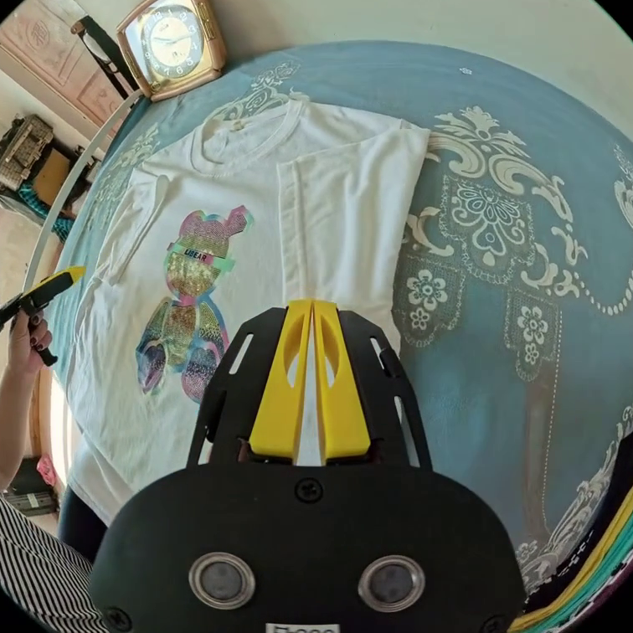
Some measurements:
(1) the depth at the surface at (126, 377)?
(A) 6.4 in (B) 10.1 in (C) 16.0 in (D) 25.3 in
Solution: (B) 10.1 in
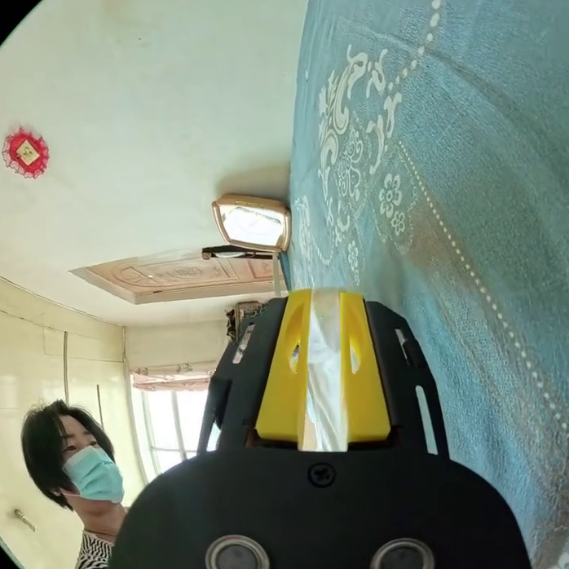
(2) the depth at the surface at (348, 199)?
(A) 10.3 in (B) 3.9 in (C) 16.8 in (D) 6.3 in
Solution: (A) 10.3 in
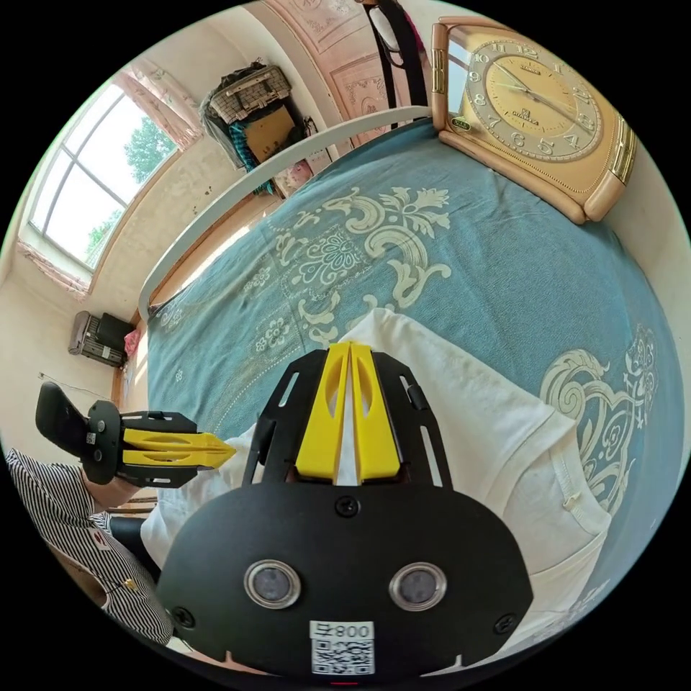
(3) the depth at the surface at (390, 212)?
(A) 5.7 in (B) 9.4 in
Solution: (B) 9.4 in
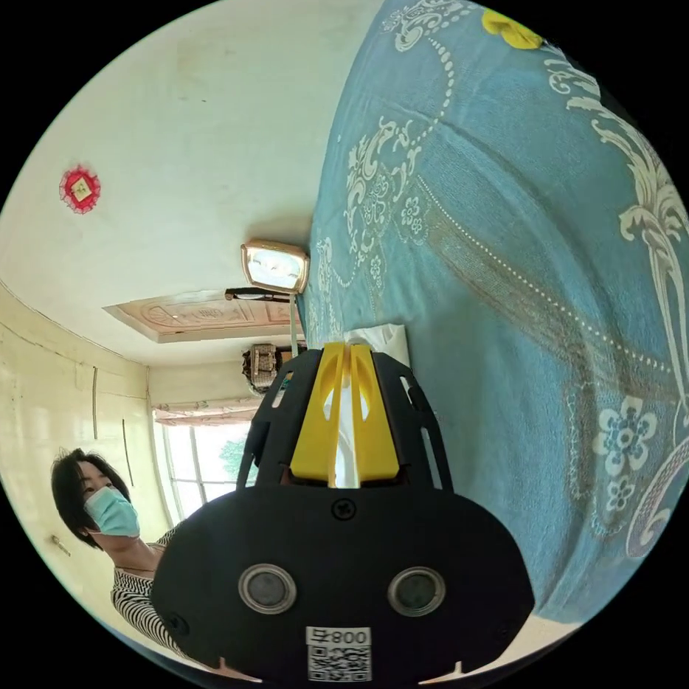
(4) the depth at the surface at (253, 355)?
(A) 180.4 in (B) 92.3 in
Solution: (B) 92.3 in
